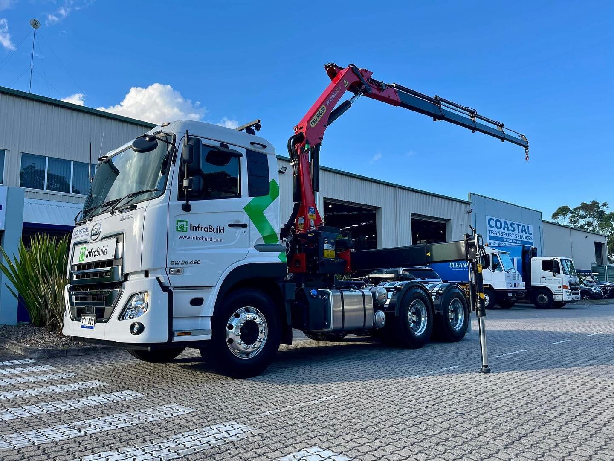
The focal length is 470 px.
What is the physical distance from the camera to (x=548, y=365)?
729 centimetres

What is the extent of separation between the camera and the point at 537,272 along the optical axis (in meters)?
23.3

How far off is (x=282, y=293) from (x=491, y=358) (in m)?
3.87

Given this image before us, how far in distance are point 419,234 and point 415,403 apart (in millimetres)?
32171

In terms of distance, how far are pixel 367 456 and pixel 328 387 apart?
7.62 ft

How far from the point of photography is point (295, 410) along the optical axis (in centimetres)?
466

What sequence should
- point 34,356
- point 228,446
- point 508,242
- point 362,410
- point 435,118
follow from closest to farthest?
1. point 228,446
2. point 362,410
3. point 34,356
4. point 435,118
5. point 508,242

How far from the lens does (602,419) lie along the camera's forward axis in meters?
4.47

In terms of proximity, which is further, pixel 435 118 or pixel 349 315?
pixel 435 118

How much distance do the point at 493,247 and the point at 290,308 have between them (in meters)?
19.1

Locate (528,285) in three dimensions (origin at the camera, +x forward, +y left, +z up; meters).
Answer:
(23.41, -11.15, -2.78)

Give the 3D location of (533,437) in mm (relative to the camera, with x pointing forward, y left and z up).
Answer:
(3895, -1894, -1730)

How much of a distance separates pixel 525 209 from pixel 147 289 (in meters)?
42.3

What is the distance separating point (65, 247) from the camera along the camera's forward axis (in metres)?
10.7

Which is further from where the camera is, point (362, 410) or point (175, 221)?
point (175, 221)

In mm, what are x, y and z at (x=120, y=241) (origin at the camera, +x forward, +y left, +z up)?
(5613, 2251, -131)

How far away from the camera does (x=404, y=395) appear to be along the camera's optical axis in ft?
17.3

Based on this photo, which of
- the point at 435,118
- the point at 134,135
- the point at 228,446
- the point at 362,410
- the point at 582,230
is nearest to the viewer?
the point at 228,446

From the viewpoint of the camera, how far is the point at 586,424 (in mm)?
4312

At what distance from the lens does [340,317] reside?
7.65 m

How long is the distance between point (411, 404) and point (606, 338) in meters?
8.41

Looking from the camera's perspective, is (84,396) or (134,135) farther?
(134,135)

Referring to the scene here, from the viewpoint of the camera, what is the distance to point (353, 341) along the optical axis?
1052cm
